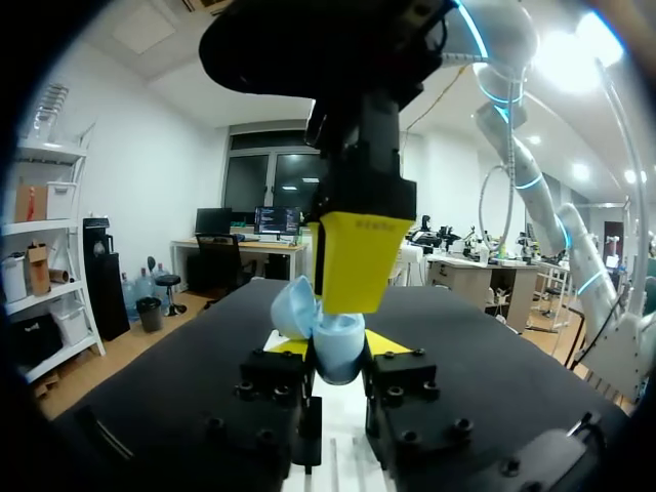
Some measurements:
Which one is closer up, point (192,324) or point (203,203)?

point (192,324)

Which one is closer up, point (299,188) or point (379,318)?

point (379,318)

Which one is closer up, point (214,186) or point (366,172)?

point (366,172)

